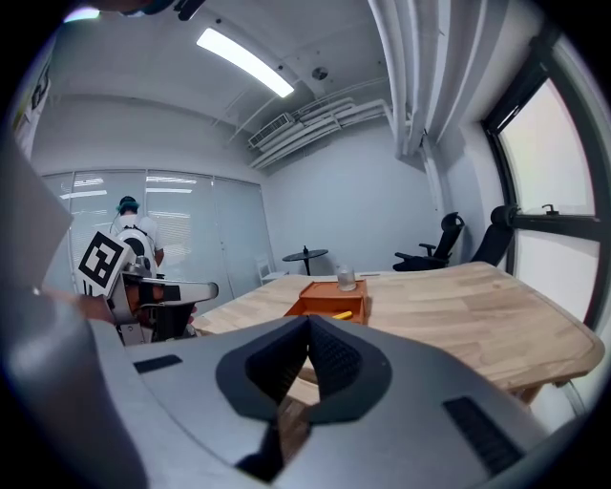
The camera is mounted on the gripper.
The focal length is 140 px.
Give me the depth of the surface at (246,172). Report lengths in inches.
About 106.9 inches from the camera.
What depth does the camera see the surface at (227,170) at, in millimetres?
Depth: 2365 millimetres.
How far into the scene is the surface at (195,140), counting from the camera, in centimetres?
Roughly 179.6 centimetres from the viewpoint.
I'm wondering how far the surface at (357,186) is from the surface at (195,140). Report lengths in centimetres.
Around 293.4 centimetres.
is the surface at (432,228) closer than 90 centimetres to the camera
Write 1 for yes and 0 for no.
0
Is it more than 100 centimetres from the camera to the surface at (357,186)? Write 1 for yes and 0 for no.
1
